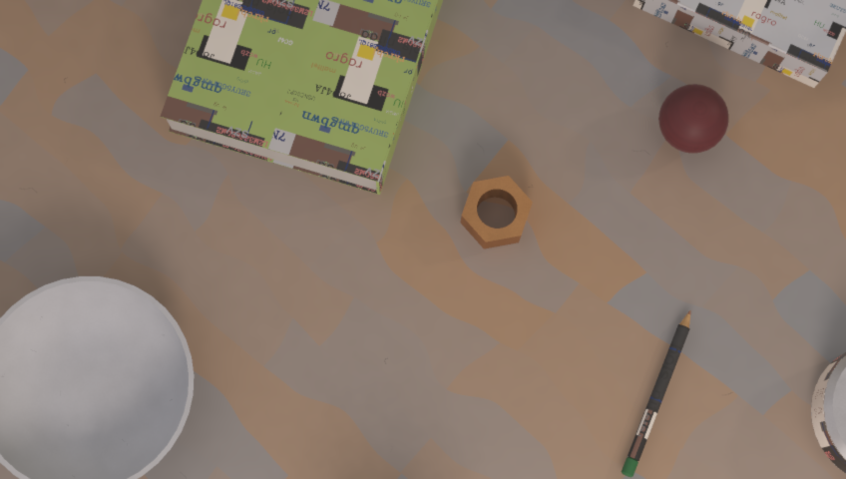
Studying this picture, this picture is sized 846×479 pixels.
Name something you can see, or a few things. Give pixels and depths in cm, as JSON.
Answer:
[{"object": "pen", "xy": [656, 397], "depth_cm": 83.9}, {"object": "ball", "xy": [693, 118], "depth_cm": 84.3}]

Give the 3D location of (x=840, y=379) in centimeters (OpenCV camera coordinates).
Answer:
(24.4, 8.2, 81.5)

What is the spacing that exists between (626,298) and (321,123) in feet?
0.709

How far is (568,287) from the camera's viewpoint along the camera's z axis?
0.861 meters

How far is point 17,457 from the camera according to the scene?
81.3cm

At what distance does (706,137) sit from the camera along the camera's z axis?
847mm

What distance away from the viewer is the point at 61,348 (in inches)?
33.31

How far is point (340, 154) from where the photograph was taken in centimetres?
84.6

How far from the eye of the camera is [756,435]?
0.842m

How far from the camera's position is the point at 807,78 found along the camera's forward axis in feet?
2.894

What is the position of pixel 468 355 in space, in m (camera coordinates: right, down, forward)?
(0.028, 0.071, 0.852)

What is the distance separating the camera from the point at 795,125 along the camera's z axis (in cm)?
88.6

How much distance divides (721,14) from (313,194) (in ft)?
0.913

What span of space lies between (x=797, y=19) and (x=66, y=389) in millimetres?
504

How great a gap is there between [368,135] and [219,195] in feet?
0.339
